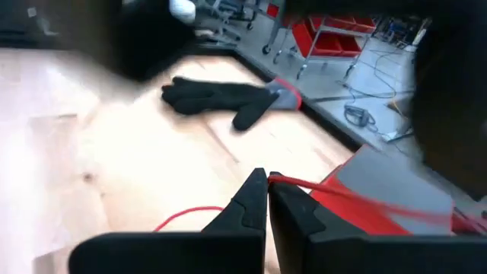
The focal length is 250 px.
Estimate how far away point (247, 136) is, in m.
0.32
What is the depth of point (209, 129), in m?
0.31
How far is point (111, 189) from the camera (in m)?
0.20
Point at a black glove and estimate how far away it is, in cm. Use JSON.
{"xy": [221, 94], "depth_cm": 36.1}
